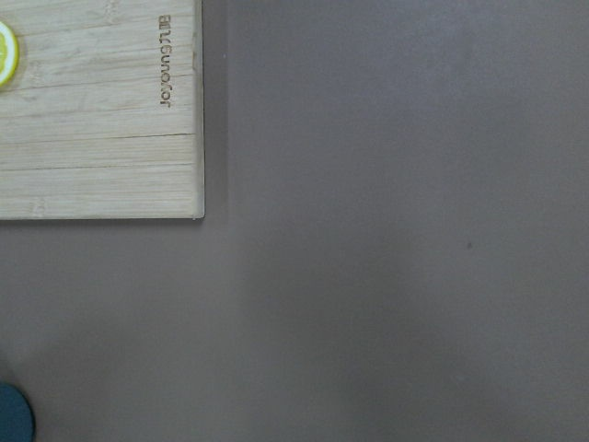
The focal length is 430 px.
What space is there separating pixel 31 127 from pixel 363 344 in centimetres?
32.3

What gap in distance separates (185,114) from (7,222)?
0.665 ft

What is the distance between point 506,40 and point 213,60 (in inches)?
8.42

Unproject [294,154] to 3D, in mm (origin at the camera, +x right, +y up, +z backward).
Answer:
(-1, 50, -324)

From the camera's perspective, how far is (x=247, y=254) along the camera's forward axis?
0.334 meters

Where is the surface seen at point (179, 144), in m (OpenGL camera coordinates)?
(-0.089, 0.058, -0.326)

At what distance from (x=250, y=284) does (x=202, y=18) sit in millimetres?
213

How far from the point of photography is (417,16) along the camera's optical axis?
11.86 inches

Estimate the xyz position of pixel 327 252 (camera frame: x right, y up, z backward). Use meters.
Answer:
(0.024, -0.025, -0.320)

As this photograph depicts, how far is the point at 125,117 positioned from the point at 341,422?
0.946ft

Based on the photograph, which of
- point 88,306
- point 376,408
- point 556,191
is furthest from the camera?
point 88,306

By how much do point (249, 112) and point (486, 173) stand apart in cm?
17.9

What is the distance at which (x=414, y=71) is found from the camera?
30.3 cm

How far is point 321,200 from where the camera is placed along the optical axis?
0.320 meters

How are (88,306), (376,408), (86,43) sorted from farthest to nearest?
(88,306)
(86,43)
(376,408)

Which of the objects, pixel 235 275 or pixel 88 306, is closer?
pixel 235 275

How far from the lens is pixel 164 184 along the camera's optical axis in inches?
13.01

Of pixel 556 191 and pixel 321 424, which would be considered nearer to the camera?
pixel 556 191

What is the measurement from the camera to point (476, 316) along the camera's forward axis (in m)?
0.298

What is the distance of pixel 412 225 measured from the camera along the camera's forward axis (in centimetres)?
30.6

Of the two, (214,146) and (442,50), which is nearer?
(442,50)

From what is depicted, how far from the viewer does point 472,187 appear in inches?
11.66

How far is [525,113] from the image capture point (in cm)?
28.7
